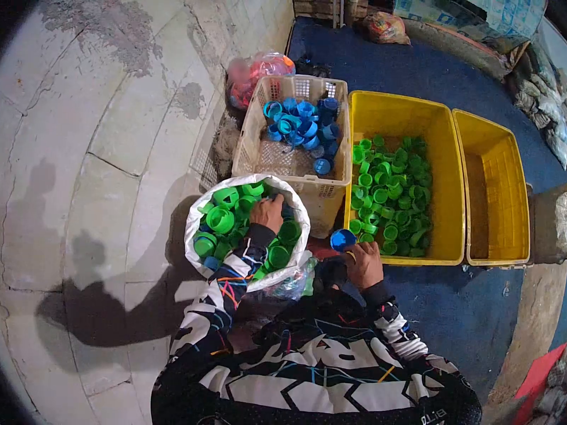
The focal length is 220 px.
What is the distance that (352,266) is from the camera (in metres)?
0.45

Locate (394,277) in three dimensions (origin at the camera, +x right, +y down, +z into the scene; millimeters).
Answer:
(710, 423, 1229)

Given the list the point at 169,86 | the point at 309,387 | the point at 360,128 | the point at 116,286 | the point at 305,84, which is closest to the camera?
the point at 309,387

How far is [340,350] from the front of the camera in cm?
28.8

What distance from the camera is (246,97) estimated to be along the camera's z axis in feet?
2.78

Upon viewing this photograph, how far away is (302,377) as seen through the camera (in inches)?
8.16

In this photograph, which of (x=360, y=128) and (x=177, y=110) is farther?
(x=360, y=128)

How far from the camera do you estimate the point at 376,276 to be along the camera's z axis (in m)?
0.41

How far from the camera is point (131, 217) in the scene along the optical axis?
0.49 metres

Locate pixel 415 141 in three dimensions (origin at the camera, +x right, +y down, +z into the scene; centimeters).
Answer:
(63.9, -35.1, 87.8)

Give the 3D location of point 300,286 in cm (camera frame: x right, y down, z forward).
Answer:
(7.1, 33.1, 92.9)

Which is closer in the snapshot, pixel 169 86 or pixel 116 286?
pixel 116 286

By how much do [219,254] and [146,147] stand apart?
36.0cm

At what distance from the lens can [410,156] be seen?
0.83 m

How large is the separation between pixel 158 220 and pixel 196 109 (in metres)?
0.42

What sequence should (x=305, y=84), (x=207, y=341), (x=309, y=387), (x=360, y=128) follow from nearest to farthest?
(x=309, y=387), (x=207, y=341), (x=305, y=84), (x=360, y=128)

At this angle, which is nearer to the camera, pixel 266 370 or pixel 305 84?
pixel 266 370

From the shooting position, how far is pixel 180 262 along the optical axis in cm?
72.2

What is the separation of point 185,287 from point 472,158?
1.61 meters

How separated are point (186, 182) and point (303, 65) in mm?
1314

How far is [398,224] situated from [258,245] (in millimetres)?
627

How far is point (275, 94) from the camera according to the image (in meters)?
0.84

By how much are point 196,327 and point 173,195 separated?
0.49 metres
